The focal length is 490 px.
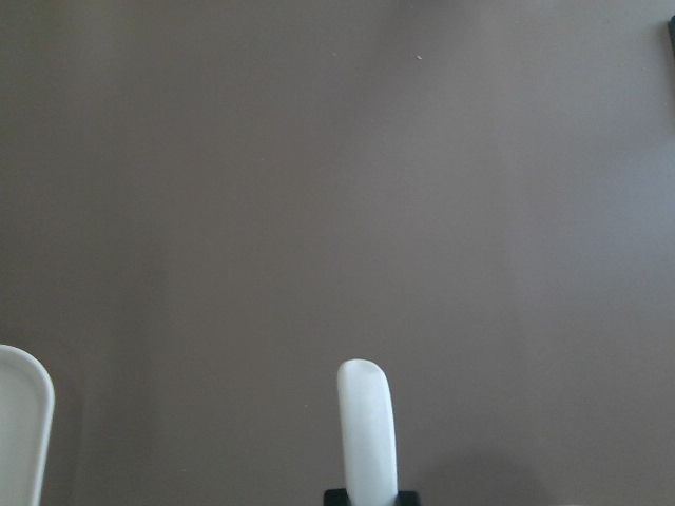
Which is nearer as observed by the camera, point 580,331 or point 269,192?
point 269,192

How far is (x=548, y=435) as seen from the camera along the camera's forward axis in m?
0.351

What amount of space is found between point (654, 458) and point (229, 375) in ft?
1.057

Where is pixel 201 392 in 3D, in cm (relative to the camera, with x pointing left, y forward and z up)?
(8.3, 30.1, -8.4)

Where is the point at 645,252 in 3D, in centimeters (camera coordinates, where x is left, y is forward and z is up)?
(-26.1, 41.5, 0.3)

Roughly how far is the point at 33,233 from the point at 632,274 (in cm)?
44.4

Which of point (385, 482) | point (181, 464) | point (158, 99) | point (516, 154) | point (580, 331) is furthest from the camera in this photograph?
point (516, 154)

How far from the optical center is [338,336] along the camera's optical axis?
1.086 feet

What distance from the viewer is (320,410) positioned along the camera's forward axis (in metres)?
0.316

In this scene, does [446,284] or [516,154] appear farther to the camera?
[516,154]

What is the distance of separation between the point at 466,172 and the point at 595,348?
0.554 ft

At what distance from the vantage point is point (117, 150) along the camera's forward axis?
326 millimetres

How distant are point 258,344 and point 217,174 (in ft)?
0.393

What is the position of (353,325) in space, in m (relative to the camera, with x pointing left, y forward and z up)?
(-0.011, 0.335, -0.047)

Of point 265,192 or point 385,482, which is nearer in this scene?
point 385,482

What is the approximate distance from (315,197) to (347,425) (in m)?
0.222

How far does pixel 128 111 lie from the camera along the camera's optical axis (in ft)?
1.097

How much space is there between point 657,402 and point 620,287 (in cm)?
9.2

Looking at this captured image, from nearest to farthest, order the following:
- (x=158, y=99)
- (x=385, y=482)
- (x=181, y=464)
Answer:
(x=385, y=482) < (x=181, y=464) < (x=158, y=99)

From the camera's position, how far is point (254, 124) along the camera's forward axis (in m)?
0.355

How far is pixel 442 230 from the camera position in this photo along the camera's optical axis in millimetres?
371

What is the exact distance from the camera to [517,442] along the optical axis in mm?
344

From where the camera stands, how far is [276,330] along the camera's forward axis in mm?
322
